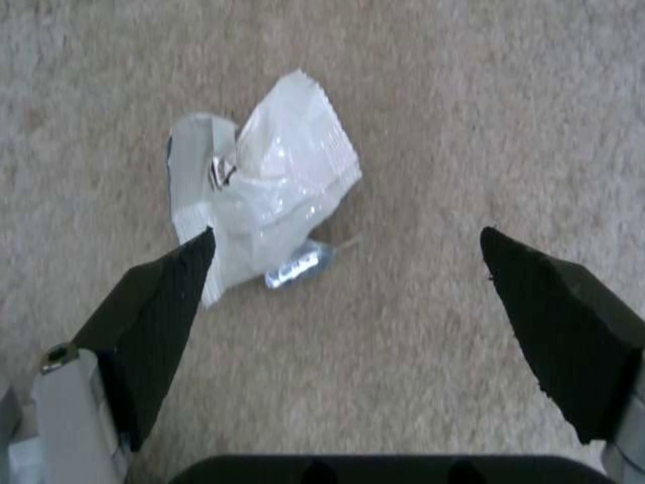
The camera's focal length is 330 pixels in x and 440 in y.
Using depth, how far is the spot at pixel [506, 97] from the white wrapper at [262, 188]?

12.0 centimeters

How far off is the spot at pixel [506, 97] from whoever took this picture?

15.4 centimeters

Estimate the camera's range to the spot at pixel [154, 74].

14.5 centimeters

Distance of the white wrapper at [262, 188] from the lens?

13.6 centimeters

